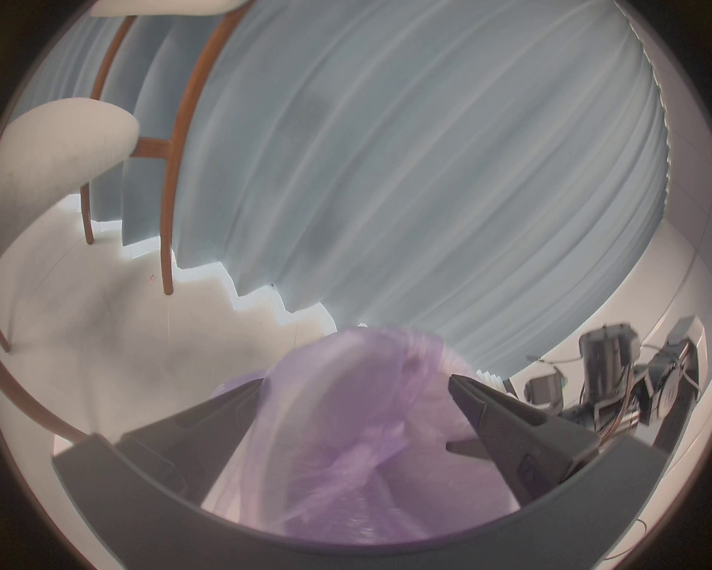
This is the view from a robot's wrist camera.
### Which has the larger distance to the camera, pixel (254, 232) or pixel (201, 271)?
pixel (201, 271)

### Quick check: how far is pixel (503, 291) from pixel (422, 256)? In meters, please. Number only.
0.47

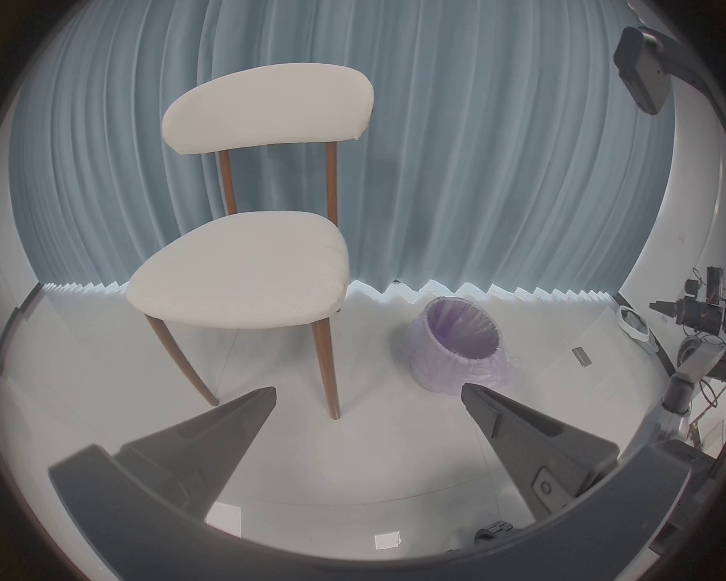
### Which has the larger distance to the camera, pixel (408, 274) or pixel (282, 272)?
pixel (408, 274)

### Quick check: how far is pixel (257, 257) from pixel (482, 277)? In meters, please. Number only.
1.01

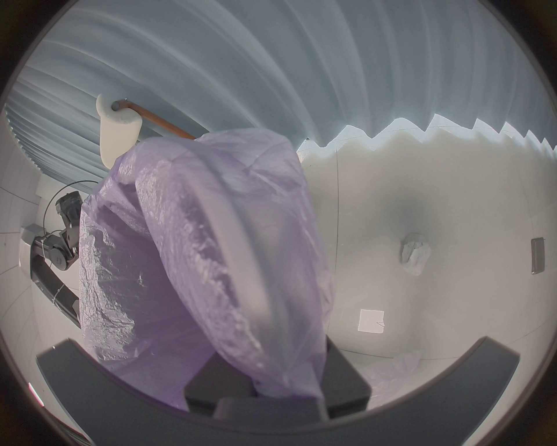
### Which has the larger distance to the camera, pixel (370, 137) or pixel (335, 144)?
pixel (335, 144)

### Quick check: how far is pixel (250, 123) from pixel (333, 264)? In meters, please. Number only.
0.67

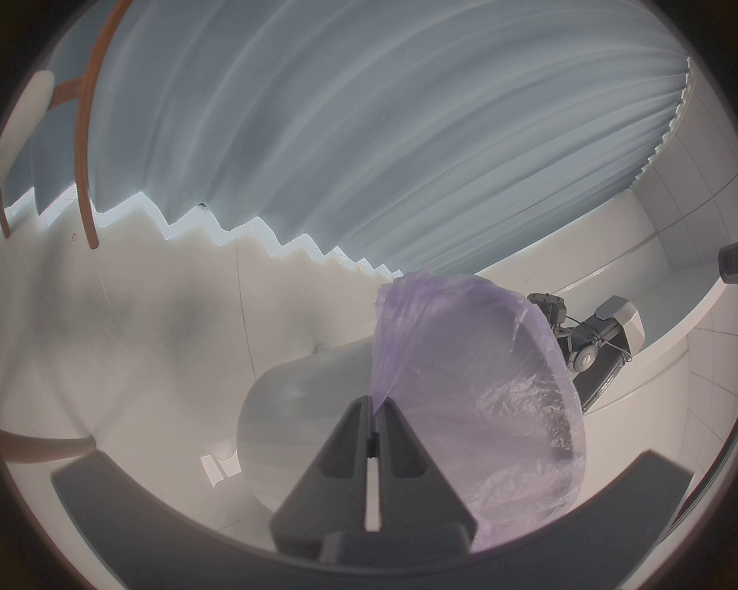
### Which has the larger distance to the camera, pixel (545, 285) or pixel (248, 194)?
pixel (545, 285)

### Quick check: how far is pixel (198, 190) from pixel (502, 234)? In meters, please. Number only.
1.71

